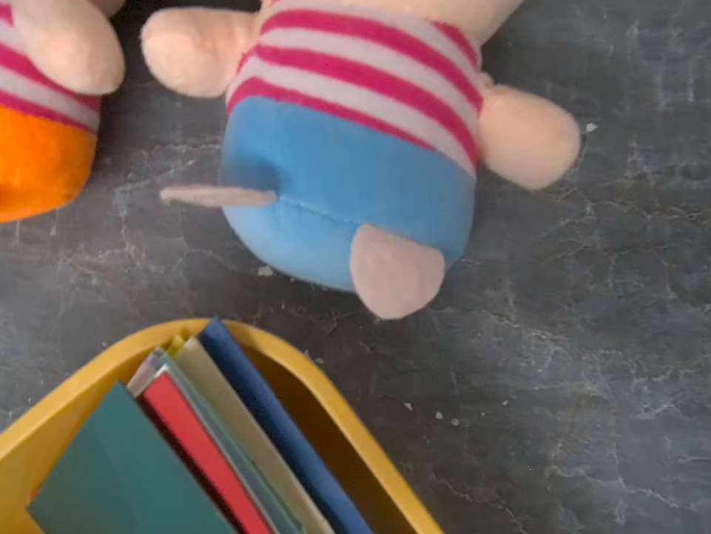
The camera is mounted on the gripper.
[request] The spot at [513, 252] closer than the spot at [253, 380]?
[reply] no
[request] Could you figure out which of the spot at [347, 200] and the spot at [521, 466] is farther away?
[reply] spot at [521, 466]
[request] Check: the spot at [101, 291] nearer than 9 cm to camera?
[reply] no
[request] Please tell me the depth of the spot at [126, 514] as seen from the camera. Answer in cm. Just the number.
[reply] 13.5
